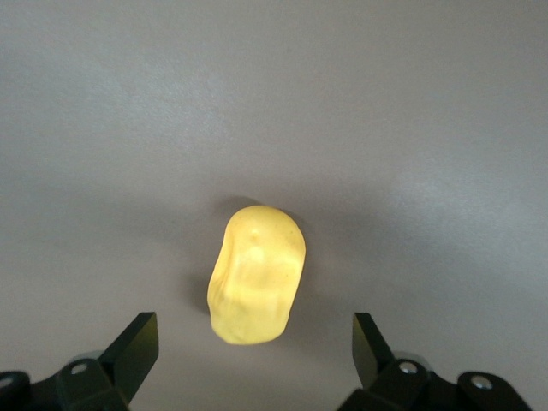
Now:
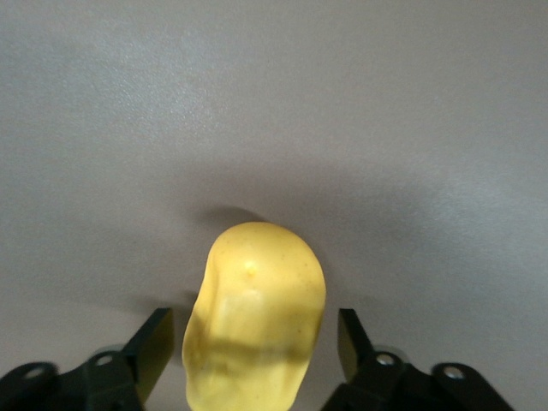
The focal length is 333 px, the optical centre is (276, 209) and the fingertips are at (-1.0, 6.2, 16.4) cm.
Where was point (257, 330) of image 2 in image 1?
[259, 273]
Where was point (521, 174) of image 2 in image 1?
[447, 173]
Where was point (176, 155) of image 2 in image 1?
[203, 160]
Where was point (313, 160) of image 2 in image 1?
[299, 163]
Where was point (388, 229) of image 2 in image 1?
[353, 212]
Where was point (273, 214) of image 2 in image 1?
[271, 201]
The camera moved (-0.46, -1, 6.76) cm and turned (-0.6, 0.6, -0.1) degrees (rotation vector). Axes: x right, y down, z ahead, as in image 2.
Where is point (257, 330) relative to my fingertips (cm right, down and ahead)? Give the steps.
Same point in image 1: (259, 273)
Lens distortion: small
Without the rotation = (259, 273) rotated by (0.6, -0.6, 0.1) degrees = (255, 269)
Parallax in y = 269 − 330 = -61 px
Pixels from centre = 269 − 209 = 60 px
Depth = (focal length × move down − pixels from centre × move ahead) / parallax = (333 × (-1) − 60 × 6.76) / (-61) = (-333 − 405.6) / (-61) = -738.6 / (-61) = 12.1 cm
Right of the camera = (x − centre x) × depth / focal length = (257 − 276) × 12.1 / 333 = -0.7 cm
Down from the camera = (y − centre y) × depth / focal length = (330 − 209) × 12.1 / 333 = 4.4 cm
From the fingertips = (right, down, depth) − fingertips = (-0.7, 4.4, 12.1) − (-1.0, 6.2, 16.4) = (0.3, -1.8, -4.3) cm
Between the fingers? no
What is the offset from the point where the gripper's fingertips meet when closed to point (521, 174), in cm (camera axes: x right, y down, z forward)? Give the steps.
Same point in image 1: (447, 173)
Lens distortion: small
Without the rotation = (447, 173) rotated by (0.6, -0.6, 0.1) degrees = (443, 170)
Parallax in x = 443 − 521 = -78 px
Pixels from centre = 443 − 276 = 167 px
Depth = (focal length × move right − pixels from centre × move ahead) / parallax = (333 × (-0.46) − 167 × 6.76) / (-78) = (-153.18 − 1128.92) / (-78) = -1282.1 / (-78) = 16.4 cm
Right of the camera = (x − centre x) × depth / focal length = (521 − 276) × 16.4 / 333 = 12.1 cm
Down from the camera = (y − centre y) × depth / focal length = (174 − 209) × 16.4 / 333 = -1.7 cm
From the fingertips = (right, down, depth) − fingertips = (12.1, -1.7, 16.4) − (-1.0, 6.2, 16.4) = (13.1, -7.9, 0.0) cm
Between the fingers? no
